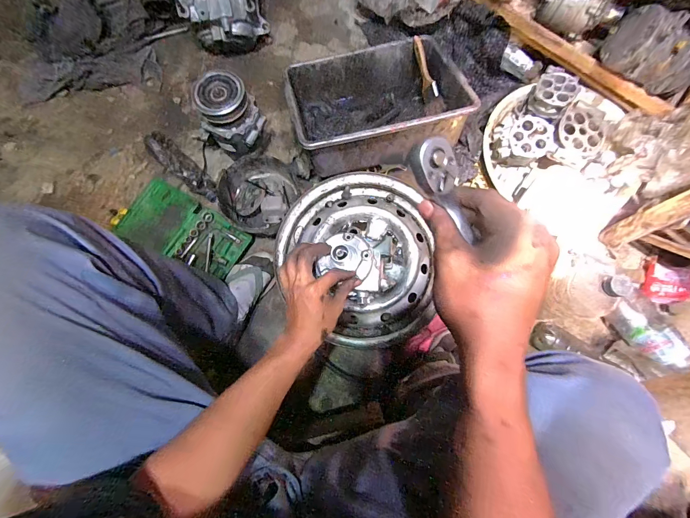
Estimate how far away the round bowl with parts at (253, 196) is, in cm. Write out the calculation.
Opposite edges: (216, 193), (300, 193)
Real size across the view ≈ 21.8 cm
Apparent size = 300 − 216 = 84 px
Focal length ≈ 320 px
Depth = focal length × real size / apparent size = 320 × 21.8 / 84 = 83.0 cm
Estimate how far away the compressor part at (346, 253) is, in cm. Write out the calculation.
Opposite edges: (314, 264), (371, 264)
Real size across the view ≈ 9.1 cm
Apparent size = 371 − 314 = 57 px
Depth = focal length × real size / apparent size = 320 × 9.1 / 57 = 51.1 cm
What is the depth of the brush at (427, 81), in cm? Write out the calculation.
Opposite edges: (419, 36), (433, 115)
Real size across the view ≈ 20.6 cm
Apparent size = √((433 − 419)² + (115 − 36)²) = 80 px
Depth = focal length × real size / apparent size = 320 × 20.6 / 80 = 82.4 cm
